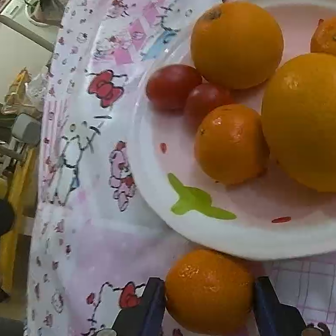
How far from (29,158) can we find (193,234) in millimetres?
1405

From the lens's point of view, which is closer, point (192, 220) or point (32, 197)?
point (192, 220)

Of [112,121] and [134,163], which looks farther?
[112,121]

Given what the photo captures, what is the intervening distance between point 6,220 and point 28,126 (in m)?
1.830

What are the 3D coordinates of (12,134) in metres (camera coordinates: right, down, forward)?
(-1.159, -0.297, 1.761)

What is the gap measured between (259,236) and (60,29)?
16.24 inches

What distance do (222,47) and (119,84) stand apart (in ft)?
0.404

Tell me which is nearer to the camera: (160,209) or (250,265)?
(250,265)

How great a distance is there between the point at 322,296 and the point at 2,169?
89.70 inches

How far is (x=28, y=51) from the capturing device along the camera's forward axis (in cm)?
214.7

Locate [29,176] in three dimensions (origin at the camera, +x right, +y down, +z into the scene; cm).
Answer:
(-73.4, 1.5, 129.3)

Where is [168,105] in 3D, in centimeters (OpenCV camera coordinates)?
(0.0, -4.3, 18.1)

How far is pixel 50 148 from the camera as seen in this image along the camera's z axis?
1.186 ft

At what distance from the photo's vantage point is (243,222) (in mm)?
126

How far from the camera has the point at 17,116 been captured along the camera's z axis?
1774mm

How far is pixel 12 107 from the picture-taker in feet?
5.785

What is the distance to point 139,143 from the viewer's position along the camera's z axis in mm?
179

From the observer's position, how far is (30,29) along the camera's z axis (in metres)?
2.087

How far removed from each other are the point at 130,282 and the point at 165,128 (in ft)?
0.351

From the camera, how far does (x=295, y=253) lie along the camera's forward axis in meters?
0.095

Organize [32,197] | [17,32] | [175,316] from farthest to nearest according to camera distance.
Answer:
[17,32] > [32,197] > [175,316]

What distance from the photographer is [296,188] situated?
12.2cm

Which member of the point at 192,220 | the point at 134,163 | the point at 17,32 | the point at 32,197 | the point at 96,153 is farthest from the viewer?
the point at 17,32
